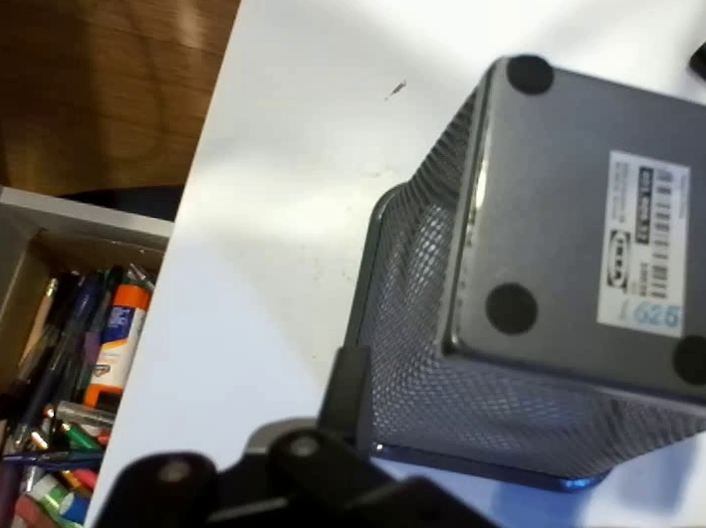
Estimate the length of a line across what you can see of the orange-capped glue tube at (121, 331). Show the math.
Real size ~ 9.1 cm
Opposite edges: (101, 400), (135, 285)
Size in pixels = sqrt((135 - 101)**2 + (400 - 285)**2) = 120 px
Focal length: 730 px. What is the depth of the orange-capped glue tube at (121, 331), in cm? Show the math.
Depth = focal length * real size / size in pixels = 730 * 9.1 / 120 = 55.4 cm
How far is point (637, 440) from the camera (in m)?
0.17
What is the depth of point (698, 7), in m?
0.31
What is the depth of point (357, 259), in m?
0.26
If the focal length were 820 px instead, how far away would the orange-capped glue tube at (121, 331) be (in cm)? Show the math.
Depth = focal length * real size / size in pixels = 820 * 9.1 / 120 = 62.2 cm
